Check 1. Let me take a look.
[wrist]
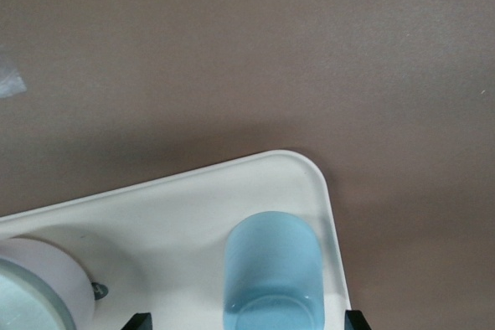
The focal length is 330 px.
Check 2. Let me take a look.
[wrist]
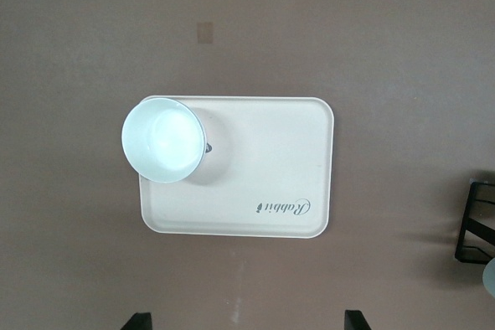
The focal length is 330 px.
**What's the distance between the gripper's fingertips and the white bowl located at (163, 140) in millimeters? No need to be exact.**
400

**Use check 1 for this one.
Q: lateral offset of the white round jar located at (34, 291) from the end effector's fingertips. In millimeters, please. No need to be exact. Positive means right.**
-133

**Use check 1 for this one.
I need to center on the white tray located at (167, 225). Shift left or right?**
left

